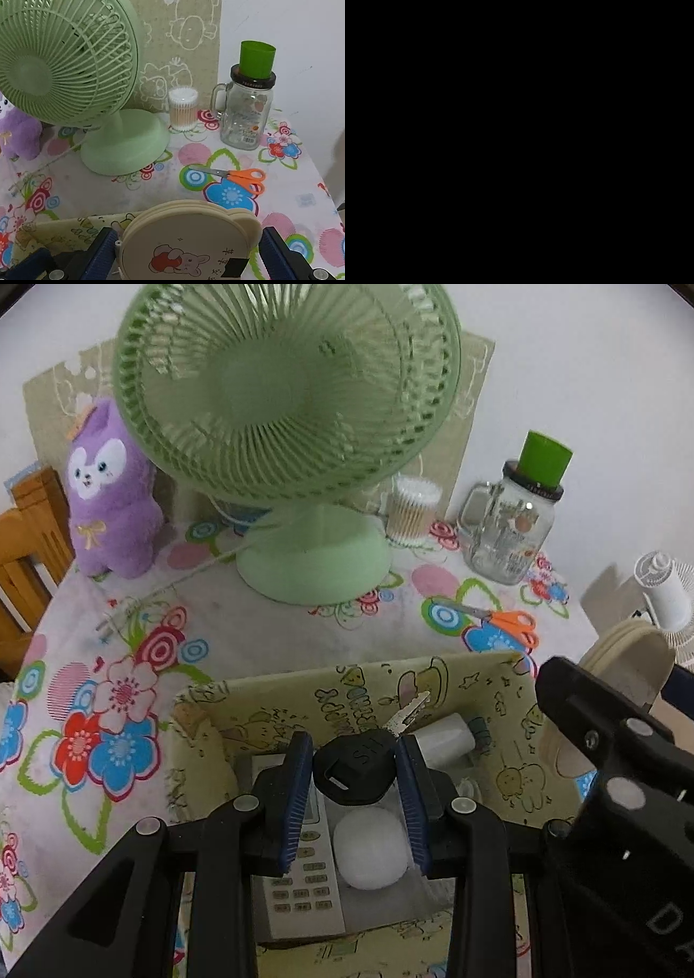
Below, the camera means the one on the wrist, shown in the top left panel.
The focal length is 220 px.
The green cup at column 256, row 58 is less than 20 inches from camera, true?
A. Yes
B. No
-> A
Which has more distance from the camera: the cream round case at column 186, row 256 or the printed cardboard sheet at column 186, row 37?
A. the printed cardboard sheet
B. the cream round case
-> A
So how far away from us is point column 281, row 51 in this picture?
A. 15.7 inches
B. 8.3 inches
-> A
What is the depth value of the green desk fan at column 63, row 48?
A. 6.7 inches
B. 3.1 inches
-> A
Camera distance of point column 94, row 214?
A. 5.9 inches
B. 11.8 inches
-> B
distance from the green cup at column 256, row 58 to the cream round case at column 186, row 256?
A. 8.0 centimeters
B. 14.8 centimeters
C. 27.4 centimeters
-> C
